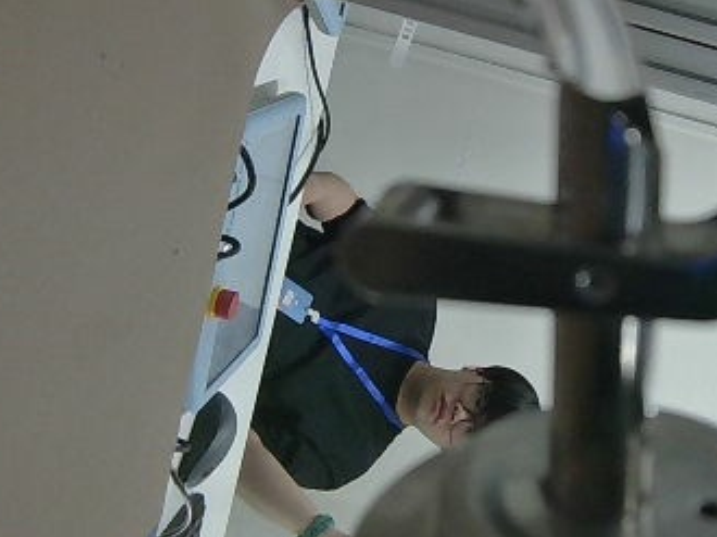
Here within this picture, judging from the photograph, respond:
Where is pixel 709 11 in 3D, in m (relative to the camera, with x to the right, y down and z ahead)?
(0.196, -0.144, 0.540)

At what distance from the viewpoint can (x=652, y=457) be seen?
0.163 m

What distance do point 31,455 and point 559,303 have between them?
1.235 ft

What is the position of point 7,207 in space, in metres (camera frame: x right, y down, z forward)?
(-0.126, -0.022, 0.383)

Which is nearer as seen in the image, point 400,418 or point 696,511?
point 696,511

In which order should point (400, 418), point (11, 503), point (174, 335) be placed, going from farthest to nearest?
1. point (400, 418)
2. point (174, 335)
3. point (11, 503)

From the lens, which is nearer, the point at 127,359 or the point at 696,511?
the point at 696,511

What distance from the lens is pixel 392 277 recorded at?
14.6cm

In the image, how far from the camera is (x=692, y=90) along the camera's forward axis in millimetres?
551

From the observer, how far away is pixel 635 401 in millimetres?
153

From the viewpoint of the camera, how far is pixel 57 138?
1.326 ft

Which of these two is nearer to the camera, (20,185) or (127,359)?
(20,185)

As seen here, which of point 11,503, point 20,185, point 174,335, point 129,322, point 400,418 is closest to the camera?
point 20,185

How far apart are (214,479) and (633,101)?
121.0 centimetres

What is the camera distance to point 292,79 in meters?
1.140

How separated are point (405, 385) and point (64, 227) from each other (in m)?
1.548

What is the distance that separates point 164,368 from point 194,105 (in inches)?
6.60

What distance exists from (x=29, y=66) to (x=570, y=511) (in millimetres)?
282

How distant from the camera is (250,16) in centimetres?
57.3

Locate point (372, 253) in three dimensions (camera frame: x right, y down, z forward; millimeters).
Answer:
(2, -2, 144)

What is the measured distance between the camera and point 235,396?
50.34 inches

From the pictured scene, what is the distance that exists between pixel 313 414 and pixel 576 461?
1696 mm

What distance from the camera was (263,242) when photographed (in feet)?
3.544
